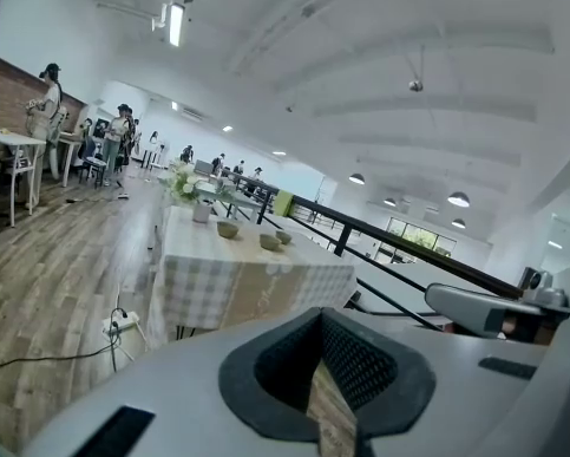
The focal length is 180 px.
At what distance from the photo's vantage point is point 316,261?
92.9 centimetres

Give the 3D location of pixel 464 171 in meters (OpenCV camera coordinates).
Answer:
(4.761, -1.544, 3.208)

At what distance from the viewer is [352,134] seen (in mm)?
4642

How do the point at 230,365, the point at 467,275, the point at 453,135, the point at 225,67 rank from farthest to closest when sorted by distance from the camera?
the point at 225,67, the point at 453,135, the point at 467,275, the point at 230,365

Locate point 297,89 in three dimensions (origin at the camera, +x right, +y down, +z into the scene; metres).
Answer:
(0.199, -3.337, 3.609)

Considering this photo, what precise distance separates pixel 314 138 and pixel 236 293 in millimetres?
5254

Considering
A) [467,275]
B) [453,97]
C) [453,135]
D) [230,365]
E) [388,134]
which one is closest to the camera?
[230,365]

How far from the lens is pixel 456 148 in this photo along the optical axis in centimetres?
281.8

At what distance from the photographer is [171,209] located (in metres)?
0.893

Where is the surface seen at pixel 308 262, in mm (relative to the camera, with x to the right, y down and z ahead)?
(115, 172, 874)

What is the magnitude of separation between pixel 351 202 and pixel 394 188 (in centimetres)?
166.3

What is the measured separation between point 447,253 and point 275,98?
725.4 cm

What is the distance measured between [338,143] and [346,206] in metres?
2.117

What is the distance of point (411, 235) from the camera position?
5.178 m

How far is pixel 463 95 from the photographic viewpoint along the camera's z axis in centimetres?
157.6

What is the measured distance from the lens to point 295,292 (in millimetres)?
860

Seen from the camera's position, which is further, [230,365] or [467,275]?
[467,275]

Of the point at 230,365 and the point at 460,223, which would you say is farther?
the point at 460,223

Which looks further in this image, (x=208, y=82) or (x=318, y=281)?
(x=208, y=82)

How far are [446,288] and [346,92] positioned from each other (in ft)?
14.438

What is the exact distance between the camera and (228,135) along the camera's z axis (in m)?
5.232

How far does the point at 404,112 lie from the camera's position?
9.243 feet

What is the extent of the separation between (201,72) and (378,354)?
5.072m
